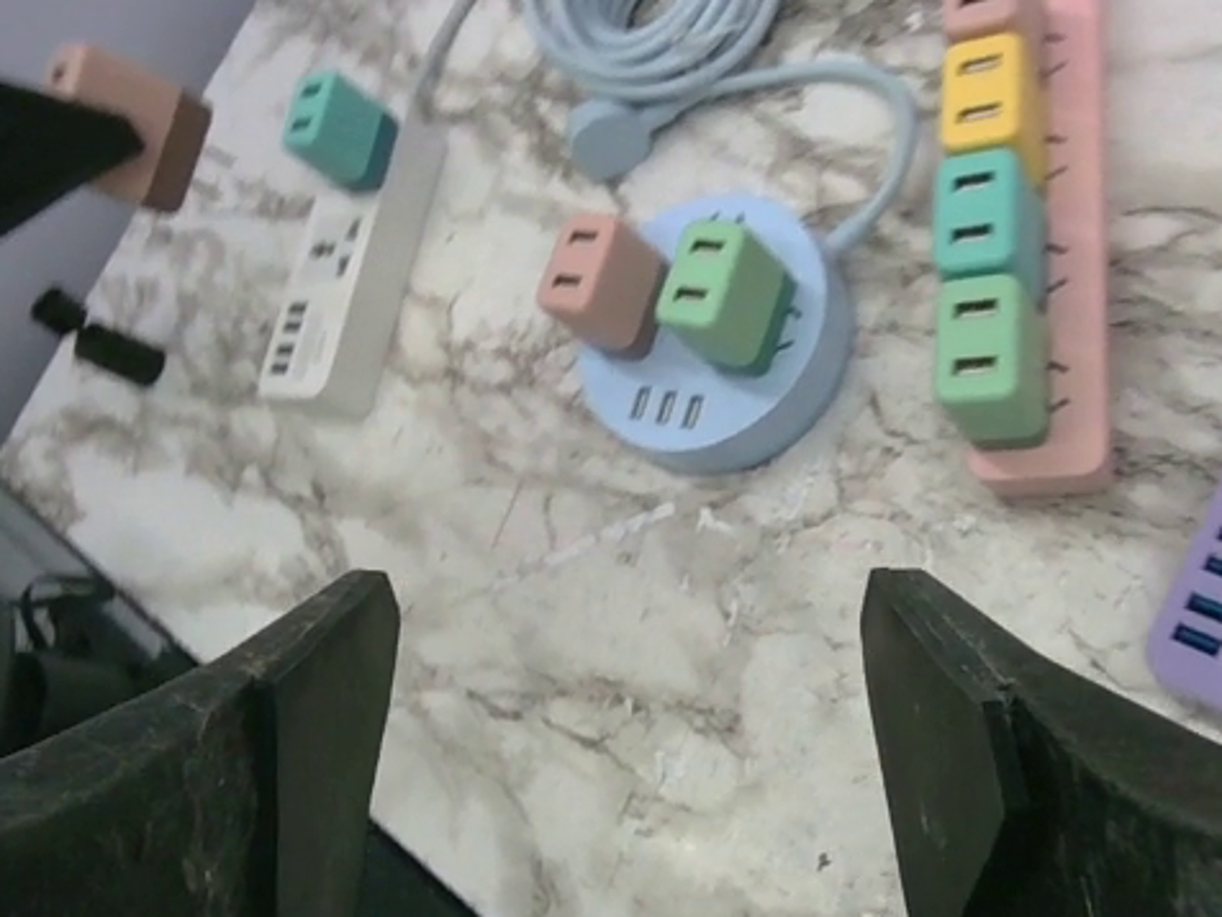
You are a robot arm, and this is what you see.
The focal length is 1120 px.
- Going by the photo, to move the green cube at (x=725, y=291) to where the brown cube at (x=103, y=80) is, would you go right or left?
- left
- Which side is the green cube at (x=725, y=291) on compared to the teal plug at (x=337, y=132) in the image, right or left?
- right
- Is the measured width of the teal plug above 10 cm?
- no
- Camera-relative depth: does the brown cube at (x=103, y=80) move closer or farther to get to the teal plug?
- farther
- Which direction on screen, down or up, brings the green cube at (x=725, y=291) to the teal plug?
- up
